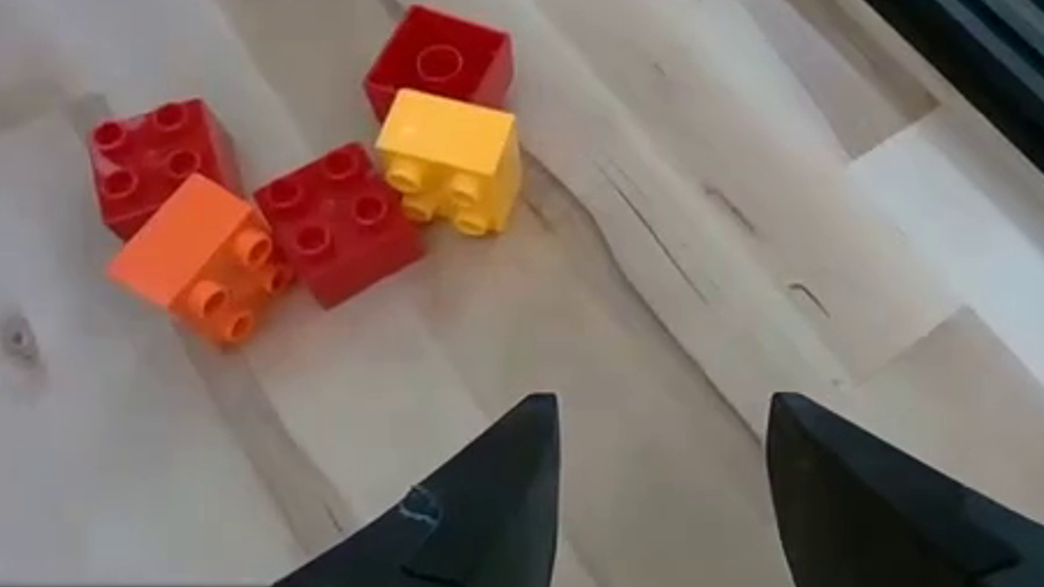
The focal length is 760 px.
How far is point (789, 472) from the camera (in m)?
0.097
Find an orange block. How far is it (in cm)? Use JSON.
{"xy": [198, 263], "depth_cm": 17.7}
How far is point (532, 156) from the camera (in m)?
0.230
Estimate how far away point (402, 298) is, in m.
0.210
